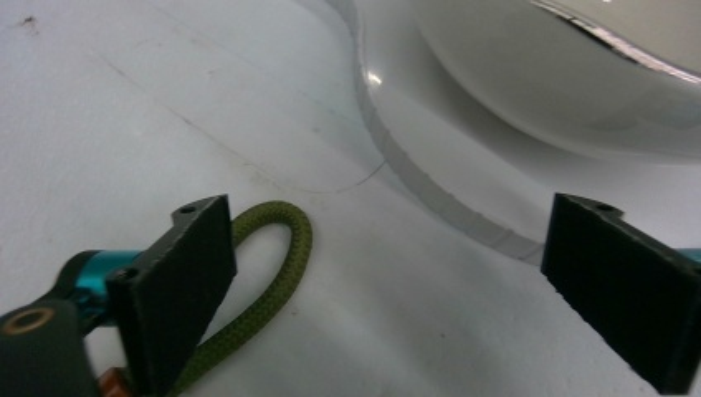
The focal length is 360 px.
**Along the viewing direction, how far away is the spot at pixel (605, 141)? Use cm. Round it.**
8 centimetres

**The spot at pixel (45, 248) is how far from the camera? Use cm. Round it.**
11 centimetres

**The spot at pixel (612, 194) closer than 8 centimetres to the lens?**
no

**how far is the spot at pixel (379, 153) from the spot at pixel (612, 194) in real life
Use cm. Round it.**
8 centimetres

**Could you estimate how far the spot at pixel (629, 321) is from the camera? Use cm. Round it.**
7 centimetres

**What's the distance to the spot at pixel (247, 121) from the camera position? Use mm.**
137 millimetres

